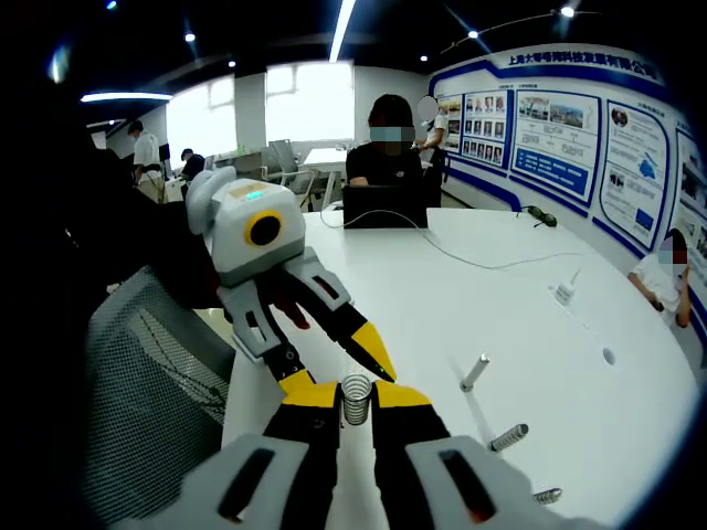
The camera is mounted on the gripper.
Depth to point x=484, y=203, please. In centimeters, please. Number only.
287.9
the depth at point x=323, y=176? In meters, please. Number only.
2.231
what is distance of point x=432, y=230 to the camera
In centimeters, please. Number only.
59.7
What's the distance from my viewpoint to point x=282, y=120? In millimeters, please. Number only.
3566
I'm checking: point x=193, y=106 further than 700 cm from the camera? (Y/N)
N.
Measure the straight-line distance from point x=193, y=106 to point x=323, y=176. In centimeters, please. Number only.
381.2
